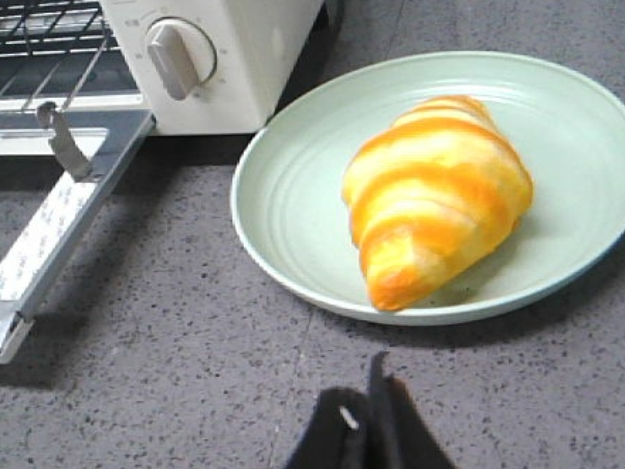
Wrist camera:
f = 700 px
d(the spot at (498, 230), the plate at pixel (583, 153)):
9 cm
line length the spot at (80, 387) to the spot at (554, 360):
20 cm
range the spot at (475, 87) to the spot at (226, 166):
15 cm
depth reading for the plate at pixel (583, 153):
34 cm
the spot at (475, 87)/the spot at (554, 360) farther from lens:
the spot at (475, 87)
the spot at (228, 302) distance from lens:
33 cm
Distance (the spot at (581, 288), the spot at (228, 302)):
16 cm
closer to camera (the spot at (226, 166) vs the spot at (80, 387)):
the spot at (80, 387)
